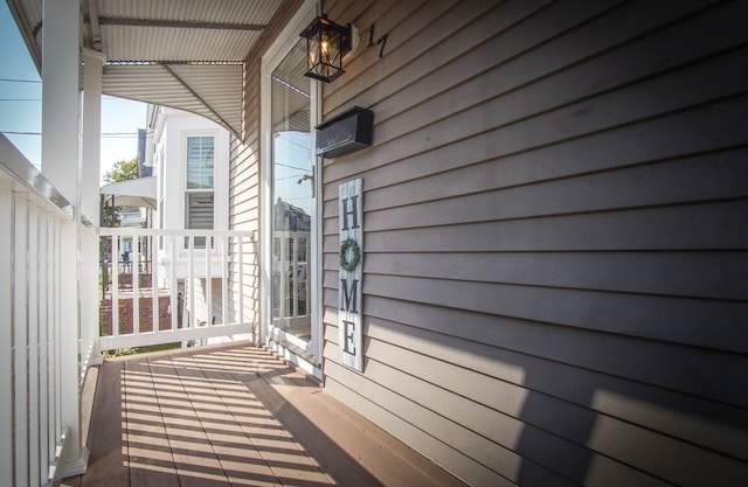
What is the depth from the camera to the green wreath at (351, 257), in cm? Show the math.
Edge pixels: (350, 238), (350, 272)
True size across the view: about 19.8 cm
Size in pixels = 272 - 238 = 34 px
Focal length: about 420 px
Depth = focal length * true size / size in pixels = 420 * 19.8 / 34 = 244.6 cm
